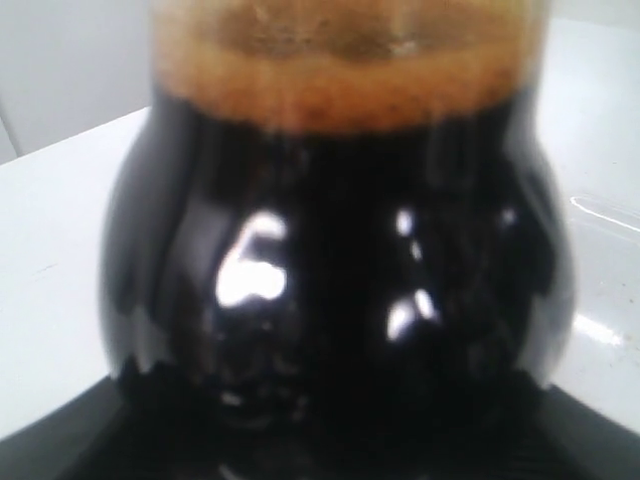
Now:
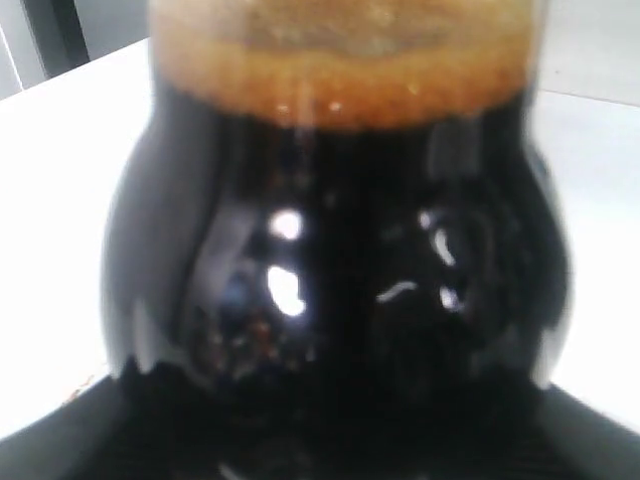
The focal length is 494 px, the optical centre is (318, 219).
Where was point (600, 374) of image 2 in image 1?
out of view
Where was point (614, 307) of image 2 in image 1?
out of view
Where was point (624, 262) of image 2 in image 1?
out of view
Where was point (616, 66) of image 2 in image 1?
out of view
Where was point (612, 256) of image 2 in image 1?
out of view
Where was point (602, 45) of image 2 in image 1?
out of view
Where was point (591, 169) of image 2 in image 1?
out of view
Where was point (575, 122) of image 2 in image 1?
out of view
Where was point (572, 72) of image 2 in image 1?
out of view
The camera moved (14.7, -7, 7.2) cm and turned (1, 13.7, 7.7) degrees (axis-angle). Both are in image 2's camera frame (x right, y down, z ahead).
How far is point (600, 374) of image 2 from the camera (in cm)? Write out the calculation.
Same point in image 1: out of view, so can't triangulate
Depth ≈ 26.0 cm
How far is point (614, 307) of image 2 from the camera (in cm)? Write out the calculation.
Same point in image 1: out of view, so can't triangulate
Depth ≈ 29.7 cm
